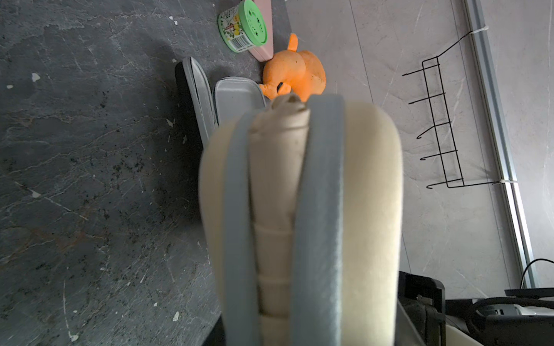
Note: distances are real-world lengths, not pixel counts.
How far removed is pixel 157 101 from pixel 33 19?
105 millimetres

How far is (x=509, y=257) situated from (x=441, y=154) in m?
0.321

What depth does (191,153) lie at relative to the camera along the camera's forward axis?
322 mm

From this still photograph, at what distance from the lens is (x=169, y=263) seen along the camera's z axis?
0.278m

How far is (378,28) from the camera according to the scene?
0.674 metres

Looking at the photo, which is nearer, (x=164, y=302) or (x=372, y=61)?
(x=164, y=302)

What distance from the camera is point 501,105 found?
57.3cm

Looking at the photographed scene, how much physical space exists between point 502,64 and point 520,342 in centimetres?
67.6

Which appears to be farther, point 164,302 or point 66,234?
point 164,302

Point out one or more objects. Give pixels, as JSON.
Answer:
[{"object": "cream umbrella", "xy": [279, 170]}]

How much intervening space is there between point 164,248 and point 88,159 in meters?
0.101

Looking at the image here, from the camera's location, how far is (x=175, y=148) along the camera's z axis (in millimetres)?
303

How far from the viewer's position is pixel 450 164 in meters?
0.670

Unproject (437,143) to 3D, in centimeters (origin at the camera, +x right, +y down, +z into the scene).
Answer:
(45.7, -7.8, 67.2)

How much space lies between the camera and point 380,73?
27.57 inches

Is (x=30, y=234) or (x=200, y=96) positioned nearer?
(x=30, y=234)

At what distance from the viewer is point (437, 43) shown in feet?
2.024

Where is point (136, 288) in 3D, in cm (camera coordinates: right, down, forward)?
(-11.6, 8.9, 24.8)
